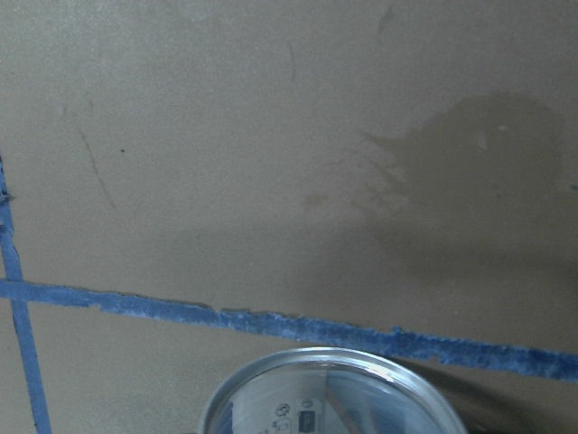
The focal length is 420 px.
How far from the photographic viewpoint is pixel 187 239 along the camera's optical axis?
0.16m

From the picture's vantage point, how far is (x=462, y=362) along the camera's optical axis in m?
0.14

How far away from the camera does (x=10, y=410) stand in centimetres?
21.8

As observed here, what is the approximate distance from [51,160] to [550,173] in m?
0.18

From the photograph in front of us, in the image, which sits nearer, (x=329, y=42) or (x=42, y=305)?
(x=329, y=42)

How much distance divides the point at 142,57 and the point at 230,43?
0.114ft

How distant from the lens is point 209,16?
0.14 m

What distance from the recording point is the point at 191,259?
0.541 feet

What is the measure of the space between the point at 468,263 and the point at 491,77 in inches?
2.26

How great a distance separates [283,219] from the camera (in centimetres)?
15.0

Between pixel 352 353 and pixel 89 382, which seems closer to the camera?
pixel 352 353

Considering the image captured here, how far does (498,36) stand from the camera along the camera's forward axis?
0.12 m

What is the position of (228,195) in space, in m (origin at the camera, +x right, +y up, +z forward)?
(-0.022, 0.009, 0.154)

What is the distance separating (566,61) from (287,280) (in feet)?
0.36

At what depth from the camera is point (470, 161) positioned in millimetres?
129

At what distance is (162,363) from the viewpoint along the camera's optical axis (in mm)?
182

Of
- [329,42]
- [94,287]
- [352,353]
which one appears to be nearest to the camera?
[329,42]

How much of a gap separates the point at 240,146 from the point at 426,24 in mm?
70

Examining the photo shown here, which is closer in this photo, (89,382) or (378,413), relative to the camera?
(378,413)

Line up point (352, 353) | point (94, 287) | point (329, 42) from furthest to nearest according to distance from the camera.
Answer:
point (94, 287) > point (352, 353) > point (329, 42)

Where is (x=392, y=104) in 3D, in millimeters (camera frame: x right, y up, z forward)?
(32, 36, 131)

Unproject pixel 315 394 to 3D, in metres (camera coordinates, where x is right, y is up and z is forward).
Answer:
(0.010, -0.064, 0.153)

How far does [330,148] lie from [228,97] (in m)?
0.04
